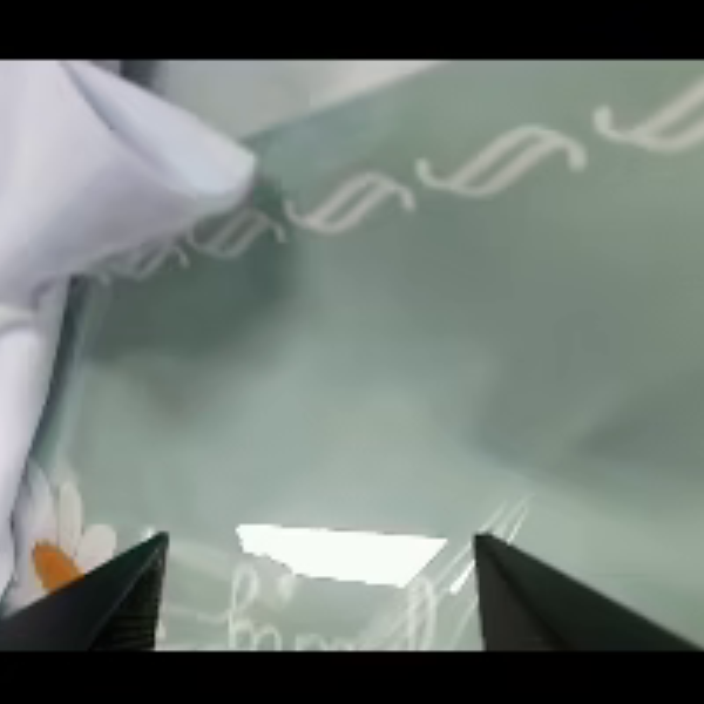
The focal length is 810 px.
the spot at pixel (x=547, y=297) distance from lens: 16.7 cm
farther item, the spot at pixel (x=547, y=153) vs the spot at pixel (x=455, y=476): the spot at pixel (x=455, y=476)
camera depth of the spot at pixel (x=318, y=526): 23.3 cm
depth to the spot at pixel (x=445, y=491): 20.2 cm
